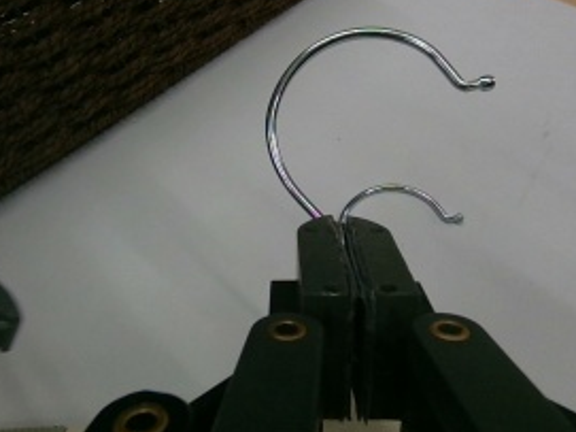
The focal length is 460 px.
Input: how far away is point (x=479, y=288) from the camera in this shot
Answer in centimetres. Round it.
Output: 18 centimetres
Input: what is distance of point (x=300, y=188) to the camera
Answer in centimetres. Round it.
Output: 21 centimetres
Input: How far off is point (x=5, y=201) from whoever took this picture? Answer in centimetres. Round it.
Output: 23 centimetres
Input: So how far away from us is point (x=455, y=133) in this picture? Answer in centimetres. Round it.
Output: 22 centimetres
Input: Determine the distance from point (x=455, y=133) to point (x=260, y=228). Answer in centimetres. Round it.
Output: 11 centimetres
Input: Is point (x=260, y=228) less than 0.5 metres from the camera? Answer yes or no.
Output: yes
